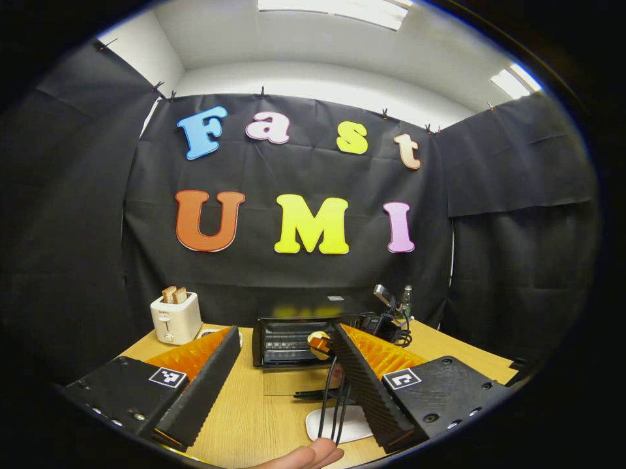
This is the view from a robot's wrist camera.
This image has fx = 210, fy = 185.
<question>how far point column 347, row 232 from the white toaster near column 176, row 317
Use inches. No need to be exact.</question>
<answer>30</answer>
<question>Estimate depth: the white toaster near column 176, row 317. Use inches. No need to be exact.</question>
<answer>17</answer>
<question>How far apart, point to point, are point column 345, row 268 and point column 432, row 127 (inches)? No need to be exact.</question>
<answer>52</answer>
<question>Give me the depth of point column 425, row 164. Use inches. No need to be exact.</question>
<answer>42</answer>
<question>Who's farther from the camera here, point column 413, row 133 or point column 345, row 268?</question>
<answer>point column 413, row 133</answer>
<question>From the camera, how far is point column 347, row 232 (inches)? No need to be exact.</question>
<answer>36</answer>
<question>How far is it from point column 413, row 133 over to point column 343, row 237 (inches)? No need to be exact.</question>
<answer>36</answer>
<question>depth from camera for point column 384, row 270
Use inches. No need to be exact.</question>
<answer>37</answer>
